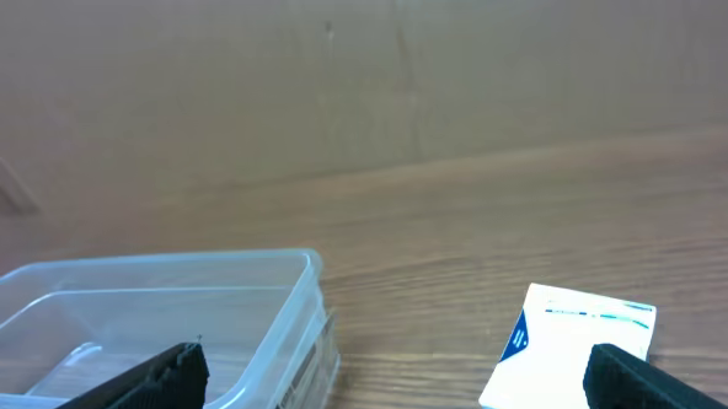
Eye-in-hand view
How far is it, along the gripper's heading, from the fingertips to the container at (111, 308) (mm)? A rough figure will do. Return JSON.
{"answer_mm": 240}

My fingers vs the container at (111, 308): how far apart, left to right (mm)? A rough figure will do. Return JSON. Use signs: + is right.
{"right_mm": -273}

